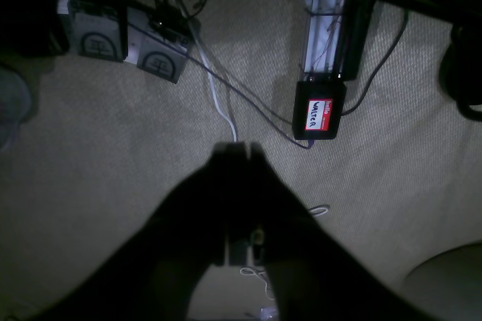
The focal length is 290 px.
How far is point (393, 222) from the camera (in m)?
0.923
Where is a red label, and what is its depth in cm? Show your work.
Position in the image: (319, 113)
Opposite edges: (316, 130), (320, 98)
Size in pixels = √((320 - 316)² + (130 - 98)²) = 32 px
True size ≈ 6.7 cm
Distance = focal length × true size / size in pixels = 290 × 6.7 / 32 = 60.7 cm
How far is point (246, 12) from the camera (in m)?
0.574
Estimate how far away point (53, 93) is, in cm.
69.2
